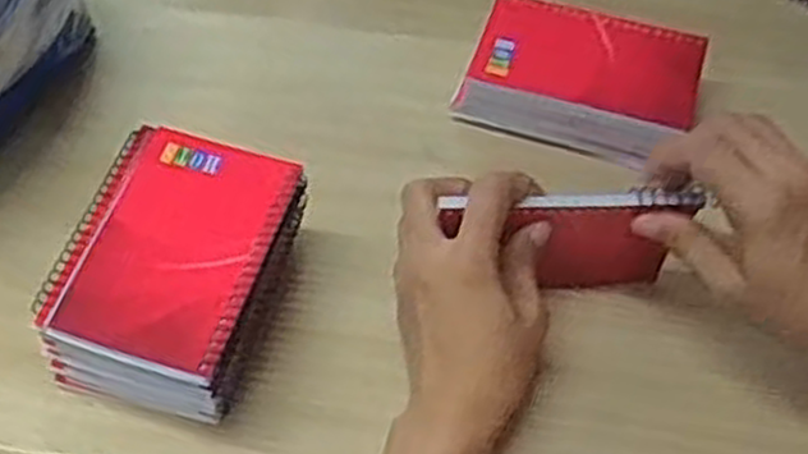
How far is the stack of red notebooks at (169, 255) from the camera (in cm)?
53.7
